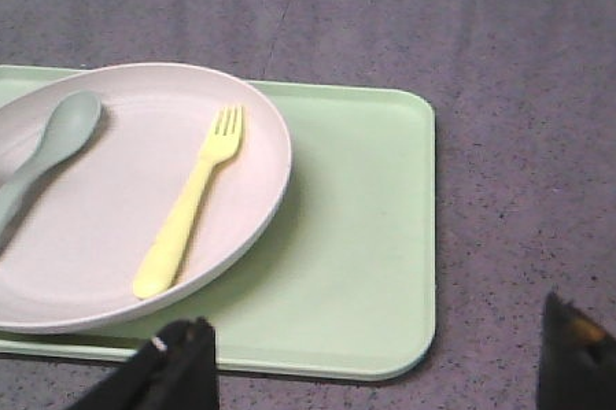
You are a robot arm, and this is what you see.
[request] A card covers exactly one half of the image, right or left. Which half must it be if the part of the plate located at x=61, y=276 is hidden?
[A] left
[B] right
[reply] A
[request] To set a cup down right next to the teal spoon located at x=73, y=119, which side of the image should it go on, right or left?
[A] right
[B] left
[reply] B
